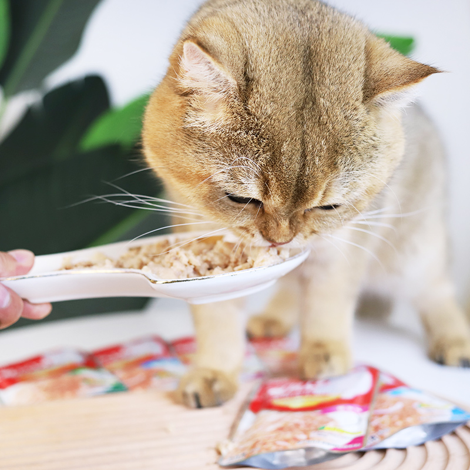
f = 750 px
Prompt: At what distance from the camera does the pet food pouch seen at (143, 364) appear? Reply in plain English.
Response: The depth is 39.7 cm.

